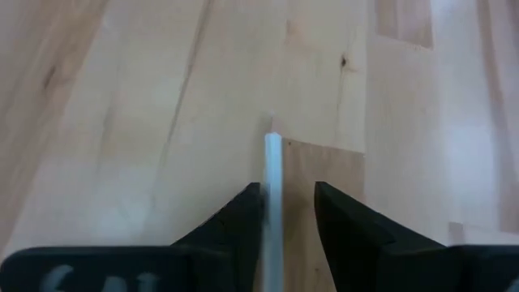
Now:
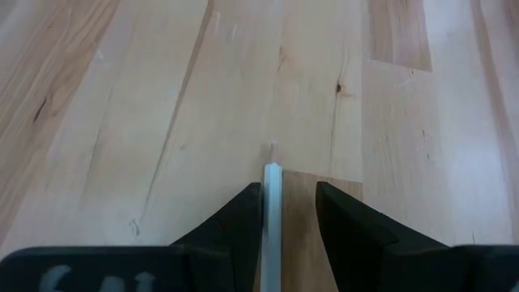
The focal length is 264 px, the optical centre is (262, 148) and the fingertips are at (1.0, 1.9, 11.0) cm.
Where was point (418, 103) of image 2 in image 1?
[419, 79]
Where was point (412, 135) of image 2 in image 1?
[412, 110]
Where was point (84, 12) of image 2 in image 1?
out of view
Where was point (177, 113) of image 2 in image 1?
[186, 87]
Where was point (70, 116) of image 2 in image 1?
[79, 85]
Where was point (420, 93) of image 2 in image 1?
[422, 69]
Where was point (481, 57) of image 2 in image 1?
[479, 37]
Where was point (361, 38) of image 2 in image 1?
[367, 14]
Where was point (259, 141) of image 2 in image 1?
[265, 113]
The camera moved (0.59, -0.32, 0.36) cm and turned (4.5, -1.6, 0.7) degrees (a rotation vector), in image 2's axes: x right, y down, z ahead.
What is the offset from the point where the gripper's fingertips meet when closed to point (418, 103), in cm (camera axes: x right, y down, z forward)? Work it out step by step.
Match in image 1: (419, 79)
Lens distortion: small
Corrected for the turn = (419, 79) rotated by (-4.5, 1.6, -0.7) degrees = (426, 98)
Disparity in x = 426 - 418 = 8 px, too small to triangulate
Estimated depth ~ 12.1 cm
Right of the camera = (x - centre x) * depth / focal length = (418 - 262) * 12.1 / 264 = 7.1 cm
Down from the camera = (y - centre y) * depth / focal length = (103 - 148) * 12.1 / 264 = -2.1 cm
Offset = (right, down, depth) - fingertips = (7.1, -2.1, 12.1) - (1.0, 1.9, 11.0) = (6.1, -4.0, 1.1) cm
Is that point where the fingertips would close? no
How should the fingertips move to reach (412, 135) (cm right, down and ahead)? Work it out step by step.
Match in image 1: (412, 110)
Lens distortion: small
Corrected for the turn = (412, 110) rotated by (-4.5, 1.6, -0.7) degrees = (420, 129)
Disparity in x = 420 - 412 = 8 px, too small to triangulate
Estimated depth ~ 11.4 cm
Right of the camera = (x - centre x) * depth / focal length = (412 - 262) * 11.4 / 264 = 6.5 cm
Down from the camera = (y - centre y) * depth / focal length = (135 - 148) * 11.4 / 264 = -0.6 cm
Offset = (right, down, depth) - fingertips = (6.5, -0.6, 11.4) - (1.0, 1.9, 11.0) = (5.5, -2.5, 0.4) cm
Is that point where the fingertips would close? no
